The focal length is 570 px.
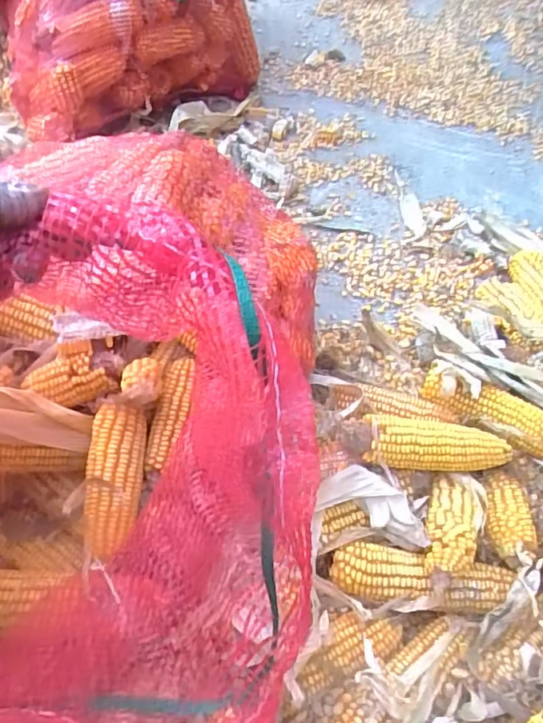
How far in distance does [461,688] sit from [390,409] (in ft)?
0.809

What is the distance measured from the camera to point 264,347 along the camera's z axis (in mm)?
273

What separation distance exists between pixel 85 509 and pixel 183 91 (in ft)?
2.404

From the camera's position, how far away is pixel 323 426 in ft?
1.810

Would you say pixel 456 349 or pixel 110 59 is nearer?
pixel 456 349

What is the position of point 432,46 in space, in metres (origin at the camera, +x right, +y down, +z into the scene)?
(0.327, -0.641, 1.151)

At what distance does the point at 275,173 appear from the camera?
86.0 cm

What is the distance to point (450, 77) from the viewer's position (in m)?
1.060

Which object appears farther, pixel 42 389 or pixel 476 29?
pixel 476 29

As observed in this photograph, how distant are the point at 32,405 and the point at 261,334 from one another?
277 mm

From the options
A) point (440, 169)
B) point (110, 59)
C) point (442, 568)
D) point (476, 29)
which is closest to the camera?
point (442, 568)

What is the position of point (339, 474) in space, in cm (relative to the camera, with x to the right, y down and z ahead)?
(6.0, 10.1, 50.3)

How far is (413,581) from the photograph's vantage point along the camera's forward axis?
48.4 centimetres

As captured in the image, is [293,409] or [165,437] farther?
[165,437]

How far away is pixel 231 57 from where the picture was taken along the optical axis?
927 millimetres

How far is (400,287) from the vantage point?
2.442ft

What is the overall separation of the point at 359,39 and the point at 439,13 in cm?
24.3

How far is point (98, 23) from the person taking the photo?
751mm

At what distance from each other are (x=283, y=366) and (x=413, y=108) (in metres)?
0.886

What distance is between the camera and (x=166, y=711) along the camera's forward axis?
1.087ft

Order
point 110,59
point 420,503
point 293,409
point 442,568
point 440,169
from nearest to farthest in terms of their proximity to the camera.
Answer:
point 293,409 < point 442,568 < point 420,503 < point 110,59 < point 440,169

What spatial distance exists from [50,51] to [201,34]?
0.732 ft

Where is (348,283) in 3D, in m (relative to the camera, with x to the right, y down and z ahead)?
(0.102, -0.103, 0.747)
